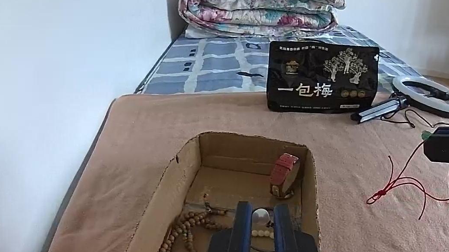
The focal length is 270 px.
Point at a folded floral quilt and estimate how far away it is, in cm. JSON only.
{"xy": [260, 1], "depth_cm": 104.9}
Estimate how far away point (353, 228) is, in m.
0.32
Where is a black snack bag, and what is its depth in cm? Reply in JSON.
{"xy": [322, 76], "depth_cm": 52.3}
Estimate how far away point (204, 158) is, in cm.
40.0
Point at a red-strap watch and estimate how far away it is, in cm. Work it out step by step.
Pixel: (285, 169)
Edge pixels: (276, 197), (290, 154)
Size in the image = √((290 - 276)² + (197 - 154)²) = 45 px
Actual size ≈ 5.9 cm
Depth = focal length × actual size / size in the image = 270 × 5.9 / 45 = 35.4 cm
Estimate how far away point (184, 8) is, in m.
0.98
